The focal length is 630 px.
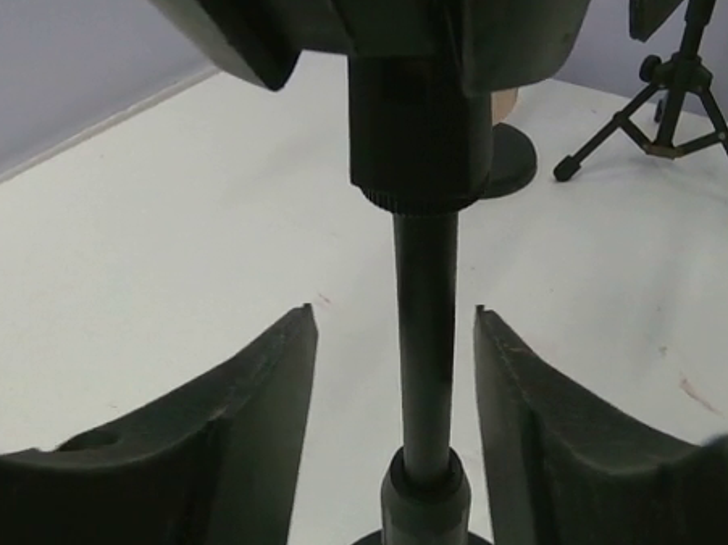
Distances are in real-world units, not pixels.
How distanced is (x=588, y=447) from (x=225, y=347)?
0.345 m

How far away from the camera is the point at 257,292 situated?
0.432m

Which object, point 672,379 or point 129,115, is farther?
point 129,115

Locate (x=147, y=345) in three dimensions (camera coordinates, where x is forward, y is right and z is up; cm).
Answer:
(40.2, -13.2, -4.5)

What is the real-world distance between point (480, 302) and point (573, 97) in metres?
0.319

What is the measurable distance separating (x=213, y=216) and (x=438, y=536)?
0.379m

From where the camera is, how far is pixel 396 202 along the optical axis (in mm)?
96

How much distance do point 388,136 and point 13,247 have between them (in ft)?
1.551

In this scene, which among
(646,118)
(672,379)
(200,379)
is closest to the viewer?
(200,379)

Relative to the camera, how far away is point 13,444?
0.355 meters

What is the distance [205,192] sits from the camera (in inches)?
20.63

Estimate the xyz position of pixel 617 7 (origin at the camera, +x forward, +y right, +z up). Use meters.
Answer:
(0.609, 0.257, 0.270)

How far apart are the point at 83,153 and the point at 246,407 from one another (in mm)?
554

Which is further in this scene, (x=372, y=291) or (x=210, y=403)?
(x=372, y=291)

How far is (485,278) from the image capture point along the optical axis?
42.9cm

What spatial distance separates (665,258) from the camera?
43.3 cm

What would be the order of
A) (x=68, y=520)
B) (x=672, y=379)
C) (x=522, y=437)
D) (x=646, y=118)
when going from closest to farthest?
(x=68, y=520), (x=522, y=437), (x=672, y=379), (x=646, y=118)

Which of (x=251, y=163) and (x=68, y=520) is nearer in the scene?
(x=68, y=520)

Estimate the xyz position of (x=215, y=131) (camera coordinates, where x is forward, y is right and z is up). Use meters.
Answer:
(0.600, -0.138, 0.132)

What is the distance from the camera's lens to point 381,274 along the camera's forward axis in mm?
438

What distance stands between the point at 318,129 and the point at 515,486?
0.540 meters

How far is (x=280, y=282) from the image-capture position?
438 millimetres

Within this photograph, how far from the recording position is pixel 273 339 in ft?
0.413
